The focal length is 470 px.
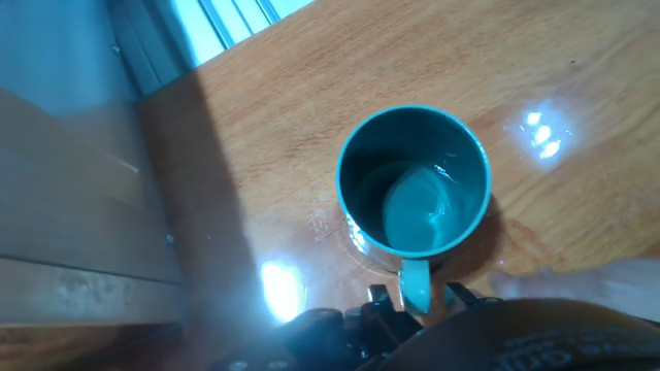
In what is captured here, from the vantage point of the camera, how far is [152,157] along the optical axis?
0.383 m

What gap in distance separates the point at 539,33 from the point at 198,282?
0.334 meters

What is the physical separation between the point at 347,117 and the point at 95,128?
182mm

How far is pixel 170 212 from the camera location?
367 millimetres

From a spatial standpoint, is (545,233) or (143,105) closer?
(545,233)

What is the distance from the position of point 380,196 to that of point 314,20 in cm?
17.6

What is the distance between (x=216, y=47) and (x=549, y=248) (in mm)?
314

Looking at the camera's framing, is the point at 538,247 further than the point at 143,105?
No

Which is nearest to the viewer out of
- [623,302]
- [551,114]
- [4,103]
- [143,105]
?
[4,103]

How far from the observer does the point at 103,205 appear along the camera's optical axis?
0.254 meters

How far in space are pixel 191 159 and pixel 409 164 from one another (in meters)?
0.177

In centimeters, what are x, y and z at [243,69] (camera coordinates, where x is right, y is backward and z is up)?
(-7.9, -39.8, 10.1)

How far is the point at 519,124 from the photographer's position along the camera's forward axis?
36.0 centimetres

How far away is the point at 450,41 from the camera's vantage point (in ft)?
1.267

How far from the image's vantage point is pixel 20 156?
0.196 metres

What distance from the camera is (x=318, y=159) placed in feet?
1.207

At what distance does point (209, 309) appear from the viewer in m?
0.342

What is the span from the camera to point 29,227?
187 mm

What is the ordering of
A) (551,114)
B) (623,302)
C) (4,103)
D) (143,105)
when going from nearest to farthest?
(4,103), (623,302), (551,114), (143,105)

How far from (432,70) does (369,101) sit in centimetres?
5.7

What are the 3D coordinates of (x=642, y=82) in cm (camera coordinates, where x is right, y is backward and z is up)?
(23.6, -36.0, 8.1)

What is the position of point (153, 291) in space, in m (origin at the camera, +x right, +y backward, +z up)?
(-0.109, -0.278, -0.062)
